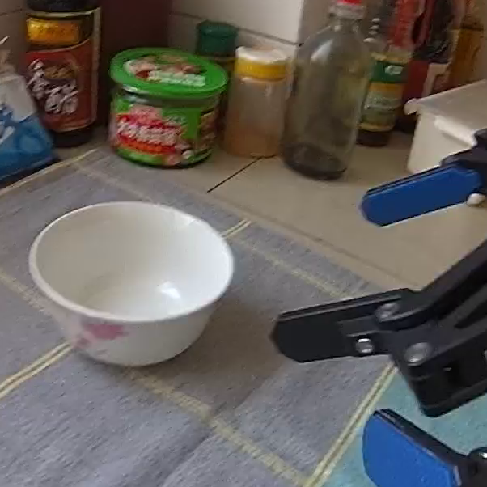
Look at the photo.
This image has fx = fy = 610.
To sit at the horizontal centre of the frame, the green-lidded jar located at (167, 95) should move right.
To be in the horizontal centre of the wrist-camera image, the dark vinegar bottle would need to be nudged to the right.
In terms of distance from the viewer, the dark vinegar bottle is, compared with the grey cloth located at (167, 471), farther.
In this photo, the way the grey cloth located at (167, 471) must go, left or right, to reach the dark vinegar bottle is left.
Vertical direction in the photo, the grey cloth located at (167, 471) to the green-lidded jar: up.
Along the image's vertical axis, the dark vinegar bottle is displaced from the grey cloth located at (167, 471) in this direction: up.
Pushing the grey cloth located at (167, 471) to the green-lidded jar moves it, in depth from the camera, farther
